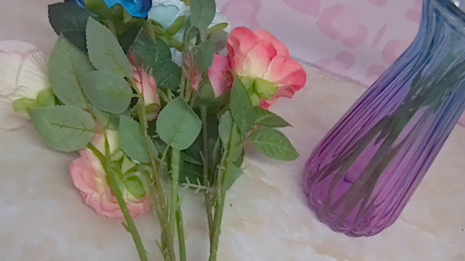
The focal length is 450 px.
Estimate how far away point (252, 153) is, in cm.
48.0
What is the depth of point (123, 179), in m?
0.361
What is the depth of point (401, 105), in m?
0.369
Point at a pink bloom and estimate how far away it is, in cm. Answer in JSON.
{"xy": [258, 61], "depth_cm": 44.5}
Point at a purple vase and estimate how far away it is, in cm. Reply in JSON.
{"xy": [371, 159], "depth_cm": 40.1}
